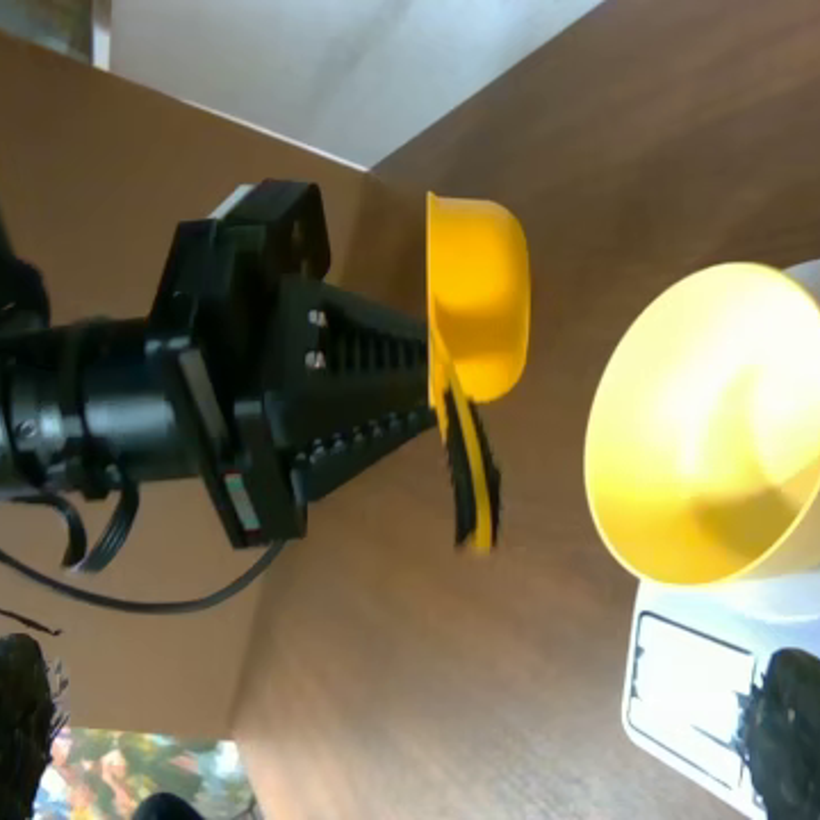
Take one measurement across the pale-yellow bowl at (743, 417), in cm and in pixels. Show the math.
Physical span ≈ 11.2 cm
Edges: (741, 265), (741, 577)
Apparent span = 577 − 265 = 312 px
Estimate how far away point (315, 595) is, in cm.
81.3
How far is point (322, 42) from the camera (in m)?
0.734
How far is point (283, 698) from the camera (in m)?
0.831
